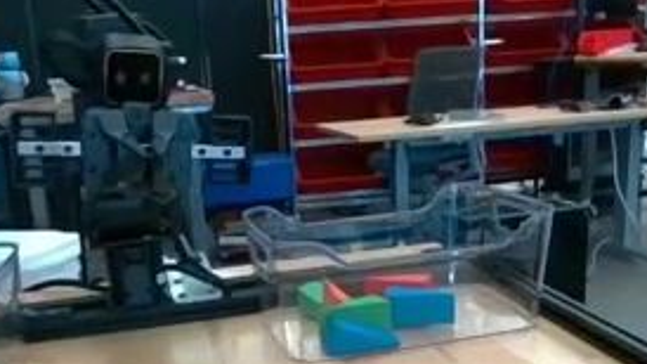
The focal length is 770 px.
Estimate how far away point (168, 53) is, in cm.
59.1
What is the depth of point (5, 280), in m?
0.61
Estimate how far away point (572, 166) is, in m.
4.03
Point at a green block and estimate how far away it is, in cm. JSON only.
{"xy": [367, 308], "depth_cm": 67.0}
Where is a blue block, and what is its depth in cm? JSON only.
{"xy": [423, 306], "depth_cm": 68.2}
